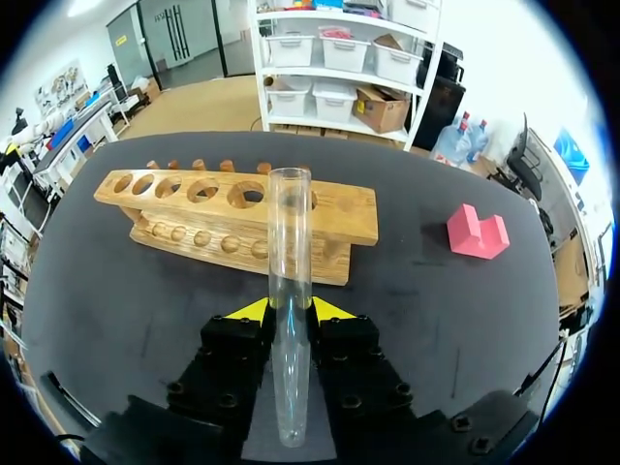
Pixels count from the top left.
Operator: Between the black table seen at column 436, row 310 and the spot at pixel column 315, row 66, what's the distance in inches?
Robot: About 55.5 in apart.
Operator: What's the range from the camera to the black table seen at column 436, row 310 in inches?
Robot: I'd estimate 6.0 in.
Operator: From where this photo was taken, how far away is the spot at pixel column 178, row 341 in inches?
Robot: Maybe 5.5 in.
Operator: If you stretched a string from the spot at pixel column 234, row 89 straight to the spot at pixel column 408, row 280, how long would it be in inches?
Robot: I'd say 116.0 in.
